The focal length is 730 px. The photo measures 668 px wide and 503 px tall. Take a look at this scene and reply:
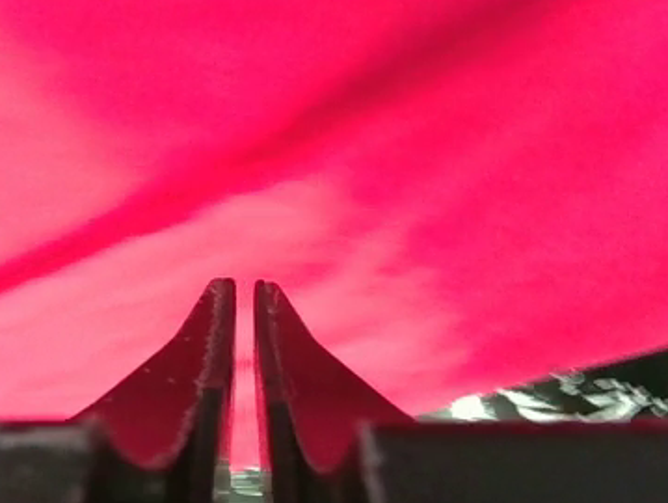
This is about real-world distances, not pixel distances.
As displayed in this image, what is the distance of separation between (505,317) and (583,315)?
2.0 cm

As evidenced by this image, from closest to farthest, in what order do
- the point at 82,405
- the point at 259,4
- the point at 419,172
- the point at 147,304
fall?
1. the point at 82,405
2. the point at 259,4
3. the point at 419,172
4. the point at 147,304

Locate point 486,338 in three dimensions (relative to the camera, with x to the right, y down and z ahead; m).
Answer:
(0.042, 0.024, 0.211)

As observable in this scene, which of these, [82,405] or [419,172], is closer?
[82,405]

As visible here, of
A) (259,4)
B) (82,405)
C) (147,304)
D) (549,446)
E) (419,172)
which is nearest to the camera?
(549,446)

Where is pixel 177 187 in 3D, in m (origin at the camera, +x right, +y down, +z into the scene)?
(-0.038, -0.016, 0.175)

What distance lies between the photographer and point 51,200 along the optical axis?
0.18 m

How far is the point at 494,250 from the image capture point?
0.19m

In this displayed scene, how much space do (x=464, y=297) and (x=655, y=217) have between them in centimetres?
5.0

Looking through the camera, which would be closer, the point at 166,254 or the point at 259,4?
the point at 259,4

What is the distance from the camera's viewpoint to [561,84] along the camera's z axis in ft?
0.52

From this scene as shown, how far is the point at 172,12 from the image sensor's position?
14.5 centimetres

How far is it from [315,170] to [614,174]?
0.07 metres

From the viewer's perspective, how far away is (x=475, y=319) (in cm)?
20.6

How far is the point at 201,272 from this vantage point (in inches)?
7.65

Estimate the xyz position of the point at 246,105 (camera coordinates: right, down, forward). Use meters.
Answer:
(-0.020, -0.033, 0.160)

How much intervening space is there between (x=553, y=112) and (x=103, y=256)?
117 mm

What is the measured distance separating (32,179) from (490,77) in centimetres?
11.1

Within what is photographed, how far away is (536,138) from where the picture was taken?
0.17 metres

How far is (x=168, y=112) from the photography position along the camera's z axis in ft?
0.53

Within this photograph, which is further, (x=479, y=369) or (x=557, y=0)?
(x=479, y=369)

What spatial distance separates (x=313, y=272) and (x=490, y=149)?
0.06 metres

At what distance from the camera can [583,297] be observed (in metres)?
0.20
